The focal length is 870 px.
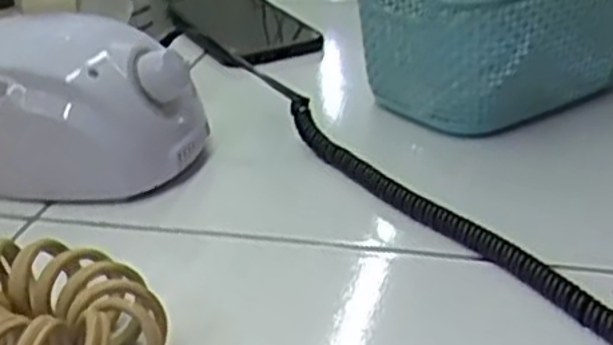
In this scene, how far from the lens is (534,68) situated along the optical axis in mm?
491

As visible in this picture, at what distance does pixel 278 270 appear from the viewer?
40.4 centimetres

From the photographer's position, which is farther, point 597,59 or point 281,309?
point 597,59

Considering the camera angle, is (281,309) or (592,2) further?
(592,2)

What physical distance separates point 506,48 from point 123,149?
212 mm

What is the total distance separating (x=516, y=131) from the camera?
1.683 ft

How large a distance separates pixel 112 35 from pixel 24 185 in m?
0.092

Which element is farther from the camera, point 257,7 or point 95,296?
point 257,7

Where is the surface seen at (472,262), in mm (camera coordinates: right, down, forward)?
(73, 40, 390)

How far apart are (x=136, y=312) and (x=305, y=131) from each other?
209mm

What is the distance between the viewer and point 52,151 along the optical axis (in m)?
0.444

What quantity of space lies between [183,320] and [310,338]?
64 millimetres

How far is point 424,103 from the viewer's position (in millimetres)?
504

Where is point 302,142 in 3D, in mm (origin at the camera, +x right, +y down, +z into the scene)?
(-2, -17, 491)

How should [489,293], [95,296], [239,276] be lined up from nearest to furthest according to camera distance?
[95,296]
[489,293]
[239,276]

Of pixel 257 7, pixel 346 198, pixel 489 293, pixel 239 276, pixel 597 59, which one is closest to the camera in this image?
pixel 489 293

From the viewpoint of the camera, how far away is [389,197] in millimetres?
438

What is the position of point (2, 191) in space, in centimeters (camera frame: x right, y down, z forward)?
(-16.3, 1.0, 46.1)

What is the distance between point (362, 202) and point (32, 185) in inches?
6.86

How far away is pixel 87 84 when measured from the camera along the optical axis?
44.0 cm

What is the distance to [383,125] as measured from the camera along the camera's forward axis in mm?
551

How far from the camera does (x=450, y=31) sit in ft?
1.514

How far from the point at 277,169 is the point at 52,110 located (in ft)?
0.448
